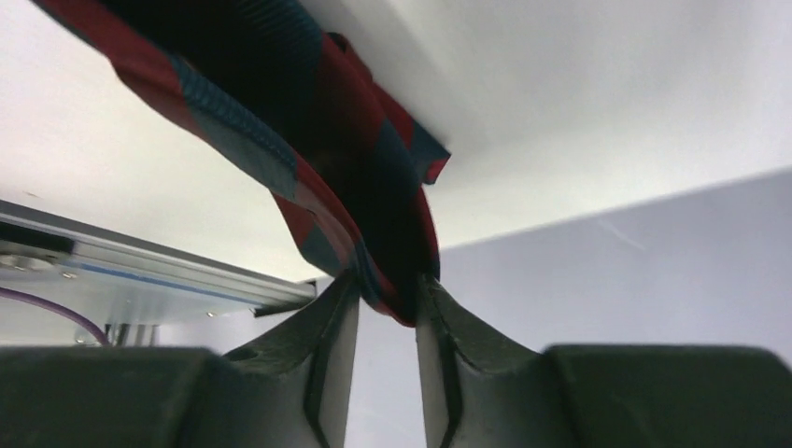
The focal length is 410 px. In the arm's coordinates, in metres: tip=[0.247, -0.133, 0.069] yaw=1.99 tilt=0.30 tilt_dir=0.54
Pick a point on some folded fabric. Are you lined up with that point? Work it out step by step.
Folded fabric: at (307, 141)
Going straight down, the gripper lands at: (384, 273)
Offset right in the picture: about -0.024 m
Offset up in the picture: about 0.033 m
Picture right, in the arm's axes = (cos(yaw), sin(yaw)) = (cos(1.99), sin(1.99)) = (-0.407, 0.913)
Picture up, in the arm's axes = (-sin(yaw), cos(yaw)) = (-0.913, -0.407)
Move = offset right * picture right + offset up * picture up = -0.024 * (-0.407, 0.913) + 0.033 * (-0.913, -0.407) = (-0.020, -0.035) m
Goal = tip + move = (0.247, -0.133) + (-0.020, -0.035) = (0.227, -0.168) m
Distance to move = sqrt((-0.020)^2 + (-0.035)^2) = 0.040 m
Lined up (within 0.02 m)? 0.040 >= 0.02, so no
